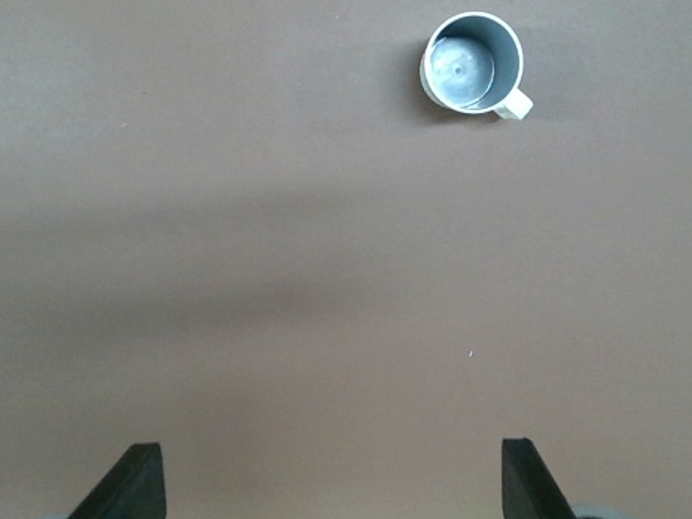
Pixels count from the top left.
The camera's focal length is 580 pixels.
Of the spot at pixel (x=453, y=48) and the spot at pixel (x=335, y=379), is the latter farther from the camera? yes
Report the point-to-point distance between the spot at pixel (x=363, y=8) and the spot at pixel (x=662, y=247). 39.3 centimeters
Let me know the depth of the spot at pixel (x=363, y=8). 54.4 centimeters
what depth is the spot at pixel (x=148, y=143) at 59.0 centimeters
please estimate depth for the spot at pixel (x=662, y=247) 58.7 centimeters
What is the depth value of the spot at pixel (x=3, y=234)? 62.5 centimeters
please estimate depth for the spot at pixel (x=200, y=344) 64.5 centimeters
